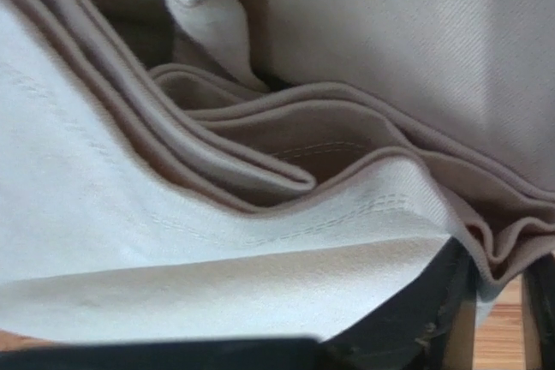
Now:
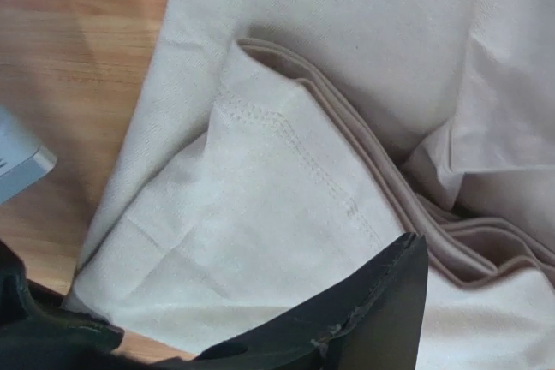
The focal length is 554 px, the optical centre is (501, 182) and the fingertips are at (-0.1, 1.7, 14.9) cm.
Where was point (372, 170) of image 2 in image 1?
[51, 31]
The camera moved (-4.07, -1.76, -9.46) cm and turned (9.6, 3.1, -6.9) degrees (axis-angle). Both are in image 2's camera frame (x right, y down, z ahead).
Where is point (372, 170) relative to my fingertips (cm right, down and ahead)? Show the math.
Match in image 1: (51, 31)
Lens distortion: small
Corrected for the turn = (51, 31) rotated by (-9.6, -3.1, 6.9) degrees = (35, 68)
Disparity in x = 35 - 372 = -337 px
Pixels from centre = 35 - 501 = -466 px
Depth = (focal length · move right - pixels from centre · move ahead) / disparity = (554 · (-4.07) - (-466) · (-9.46)) / (-337) = (-2254.78 - 4408.36) / (-337) = -6663.14 / (-337) = 19.8 cm
Right of the camera = (x - centre x) · depth / focal length = (372 - 501) · 19.8 / 554 = -4.6 cm
Down from the camera = (y - centre y) · depth / focal length = (170 - 182) · 19.8 / 554 = -0.4 cm
From the fingertips = (right, down, depth) - fingertips = (-4.6, -0.4, 19.8) - (-0.1, 1.7, 14.9) = (-4.5, -2.1, 4.9) cm
Between the fingers? no
